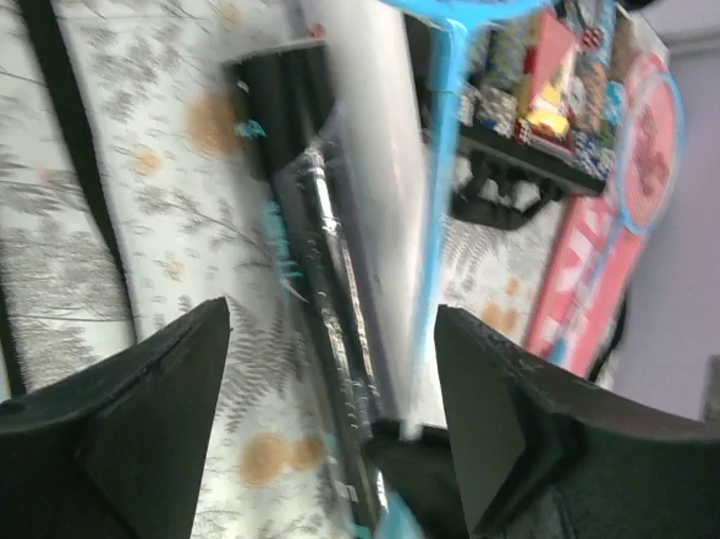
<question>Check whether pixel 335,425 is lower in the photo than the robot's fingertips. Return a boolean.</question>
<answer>True</answer>
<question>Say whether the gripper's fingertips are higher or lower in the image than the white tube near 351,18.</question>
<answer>Lower</answer>
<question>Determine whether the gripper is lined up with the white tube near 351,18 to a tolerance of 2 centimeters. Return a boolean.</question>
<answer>False</answer>
